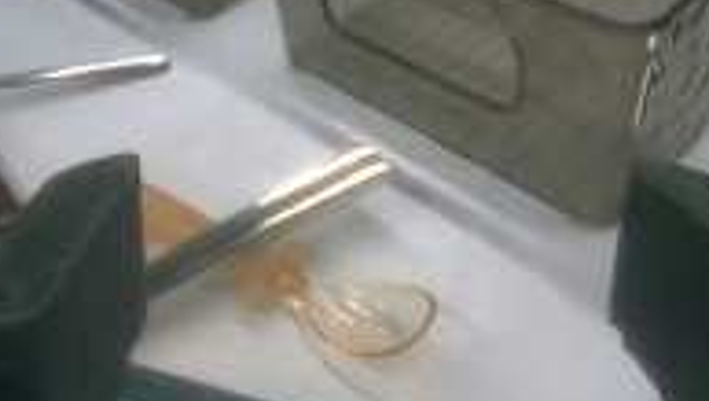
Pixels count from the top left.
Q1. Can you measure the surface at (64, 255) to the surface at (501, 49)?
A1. 26.8 centimeters.

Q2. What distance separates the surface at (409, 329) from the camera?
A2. 23.4 centimeters.

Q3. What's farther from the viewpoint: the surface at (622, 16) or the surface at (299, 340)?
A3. The surface at (622, 16).

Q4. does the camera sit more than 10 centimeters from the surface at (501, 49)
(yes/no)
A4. Yes.

